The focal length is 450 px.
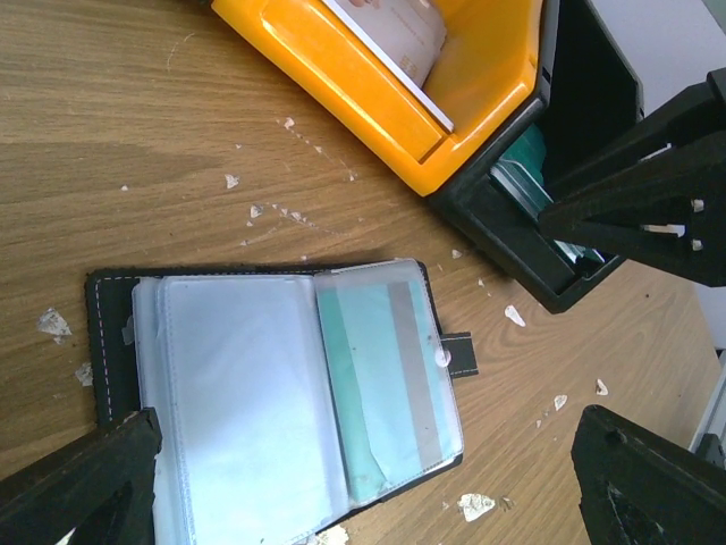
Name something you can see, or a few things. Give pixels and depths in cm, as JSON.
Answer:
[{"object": "teal card", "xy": [386, 375], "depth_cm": 19.2}, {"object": "black card holder", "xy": [108, 341], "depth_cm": 13.6}]

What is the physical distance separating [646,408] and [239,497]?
1.262 ft

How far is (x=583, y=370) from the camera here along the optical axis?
33.3cm

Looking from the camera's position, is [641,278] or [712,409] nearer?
[641,278]

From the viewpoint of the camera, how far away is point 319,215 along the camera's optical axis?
0.673 feet

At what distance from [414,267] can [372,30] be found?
0.434 ft

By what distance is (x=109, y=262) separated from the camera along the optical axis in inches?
5.72

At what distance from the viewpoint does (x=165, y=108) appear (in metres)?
0.17

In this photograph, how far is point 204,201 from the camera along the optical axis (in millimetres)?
171

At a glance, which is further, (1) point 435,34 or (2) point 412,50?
(1) point 435,34

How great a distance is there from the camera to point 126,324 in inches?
5.51

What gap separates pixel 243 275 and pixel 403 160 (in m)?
0.09

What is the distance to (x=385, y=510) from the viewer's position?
19.2 centimetres

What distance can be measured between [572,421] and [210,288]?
0.27 m

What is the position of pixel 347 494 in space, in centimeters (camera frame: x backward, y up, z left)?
(-17.4, -8.5, 0.5)

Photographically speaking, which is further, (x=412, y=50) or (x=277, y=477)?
(x=412, y=50)

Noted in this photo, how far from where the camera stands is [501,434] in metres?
0.25

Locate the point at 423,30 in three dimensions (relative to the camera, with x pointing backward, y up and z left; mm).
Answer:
(-270, 151, -38)
